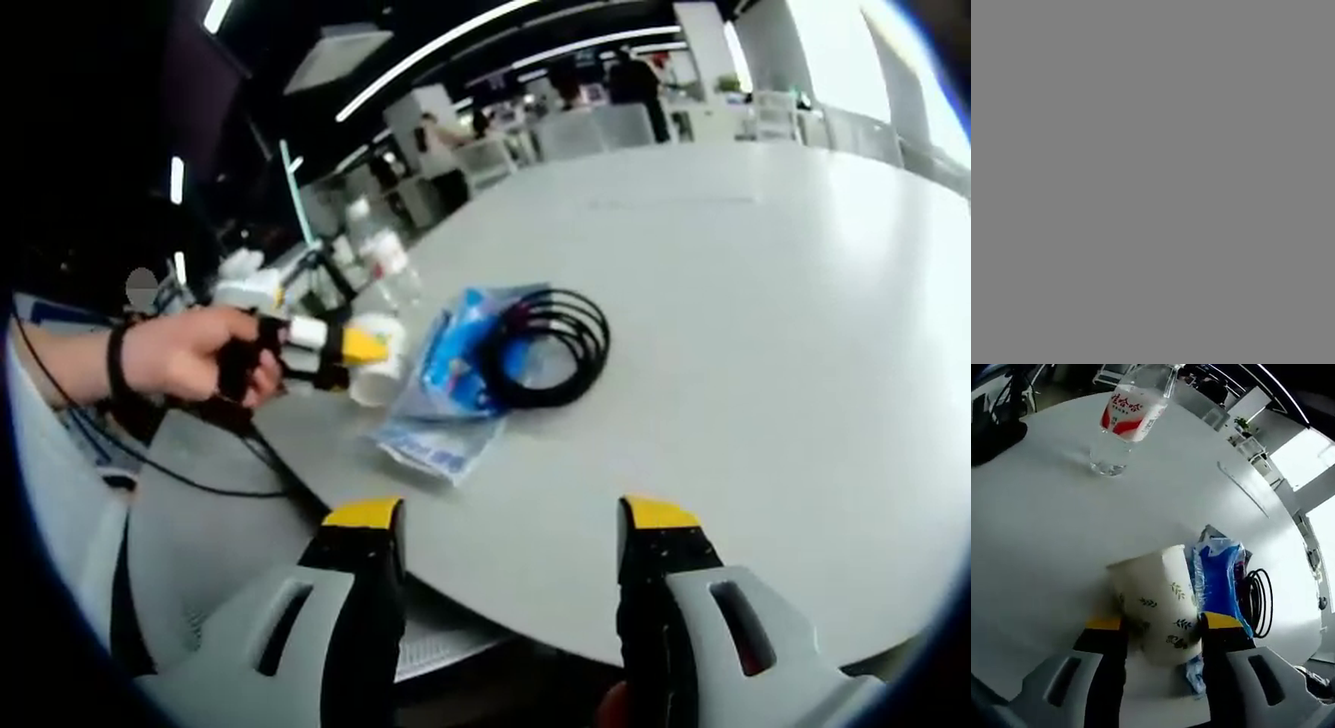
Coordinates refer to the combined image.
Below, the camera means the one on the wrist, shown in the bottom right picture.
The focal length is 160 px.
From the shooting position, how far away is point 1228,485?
1.234 feet

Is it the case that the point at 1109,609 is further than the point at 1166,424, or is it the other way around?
the point at 1166,424

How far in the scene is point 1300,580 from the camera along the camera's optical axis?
0.485 meters

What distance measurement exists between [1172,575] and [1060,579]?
9.6cm

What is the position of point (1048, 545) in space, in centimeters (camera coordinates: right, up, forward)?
(-9.6, 0.1, 12.3)

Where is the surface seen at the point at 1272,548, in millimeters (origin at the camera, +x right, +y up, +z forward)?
(364, -7, 387)

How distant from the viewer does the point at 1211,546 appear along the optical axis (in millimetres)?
177

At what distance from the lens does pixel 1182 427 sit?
419mm

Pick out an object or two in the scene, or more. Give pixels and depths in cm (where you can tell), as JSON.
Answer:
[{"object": "clear water bottle", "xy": [1121, 422]}, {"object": "coiled black cable", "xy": [1257, 601]}, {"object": "blue plastic packet", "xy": [1219, 589], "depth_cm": 15.7}, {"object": "white paper cup", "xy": [1161, 606], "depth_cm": 8.8}]

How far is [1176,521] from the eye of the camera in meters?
0.213

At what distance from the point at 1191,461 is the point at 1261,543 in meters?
0.265

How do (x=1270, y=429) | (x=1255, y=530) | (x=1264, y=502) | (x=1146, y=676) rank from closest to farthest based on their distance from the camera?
(x=1146, y=676) → (x=1255, y=530) → (x=1264, y=502) → (x=1270, y=429)

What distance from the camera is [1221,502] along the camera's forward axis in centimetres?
30.8

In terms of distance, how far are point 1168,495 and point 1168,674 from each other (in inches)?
9.03

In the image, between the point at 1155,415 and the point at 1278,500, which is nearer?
the point at 1155,415

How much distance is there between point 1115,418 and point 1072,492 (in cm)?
9.0

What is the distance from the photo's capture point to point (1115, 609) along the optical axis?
0.131 m

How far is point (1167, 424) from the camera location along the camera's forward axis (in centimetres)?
37.1
